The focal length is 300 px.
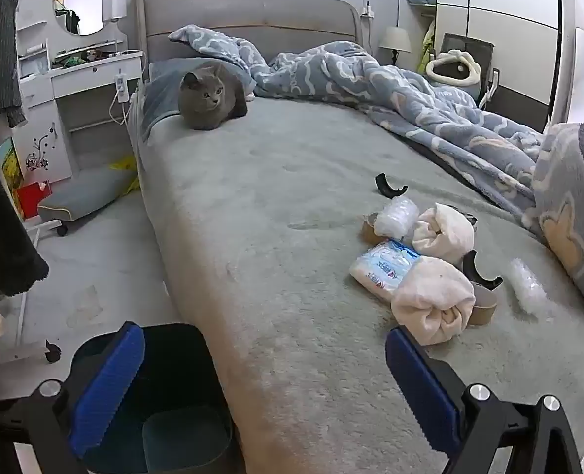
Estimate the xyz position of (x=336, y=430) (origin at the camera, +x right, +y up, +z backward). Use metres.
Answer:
(0.033, -0.130, -0.173)

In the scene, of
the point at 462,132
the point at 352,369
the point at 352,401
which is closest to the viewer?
the point at 352,401

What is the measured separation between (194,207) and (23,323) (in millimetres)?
779

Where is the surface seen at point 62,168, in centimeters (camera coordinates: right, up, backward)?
(-121.1, 37.6, -124.3)

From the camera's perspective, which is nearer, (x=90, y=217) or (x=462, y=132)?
(x=462, y=132)

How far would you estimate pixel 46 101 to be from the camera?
3.294 feet

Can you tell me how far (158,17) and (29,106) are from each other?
832mm

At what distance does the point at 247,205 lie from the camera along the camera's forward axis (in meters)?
0.40

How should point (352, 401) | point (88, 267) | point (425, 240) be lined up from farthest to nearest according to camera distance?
point (88, 267)
point (425, 240)
point (352, 401)

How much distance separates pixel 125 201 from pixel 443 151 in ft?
4.19

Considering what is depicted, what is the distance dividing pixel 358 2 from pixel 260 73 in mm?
1575

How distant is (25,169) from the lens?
109.6 cm

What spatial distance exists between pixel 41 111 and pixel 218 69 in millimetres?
1088

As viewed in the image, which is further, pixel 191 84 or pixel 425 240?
pixel 191 84

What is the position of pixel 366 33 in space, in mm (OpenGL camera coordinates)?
(626, 1595, -1948)

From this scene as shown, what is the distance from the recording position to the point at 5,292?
1.275ft

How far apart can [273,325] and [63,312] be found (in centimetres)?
82.6

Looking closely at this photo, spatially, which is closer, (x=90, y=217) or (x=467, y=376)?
(x=467, y=376)

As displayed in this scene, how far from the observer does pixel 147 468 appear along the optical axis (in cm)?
40.5

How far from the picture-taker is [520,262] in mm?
273

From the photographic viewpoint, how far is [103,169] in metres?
1.32

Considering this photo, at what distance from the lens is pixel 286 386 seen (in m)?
0.21

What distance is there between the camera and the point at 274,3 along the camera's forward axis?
1.49 metres
